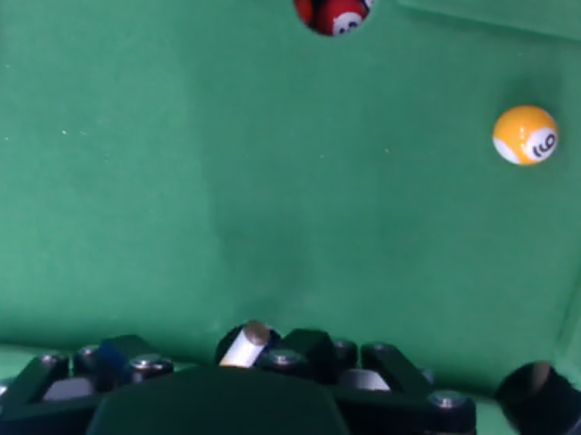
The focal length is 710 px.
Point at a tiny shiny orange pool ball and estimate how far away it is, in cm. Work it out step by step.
Position in the image: (525, 136)
Edge pixels: (526, 107), (526, 165)
Apparent size = 165 − 107 = 58 px
Physical size ≈ 2.4 cm
Distance = focal length × physical size ÷ apparent size = 710 × 2.4 ÷ 58 = 29.4 cm
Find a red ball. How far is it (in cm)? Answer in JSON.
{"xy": [340, 17], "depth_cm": 32.2}
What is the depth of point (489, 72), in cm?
31.0
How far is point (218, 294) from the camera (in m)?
0.326
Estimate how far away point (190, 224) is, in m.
0.315
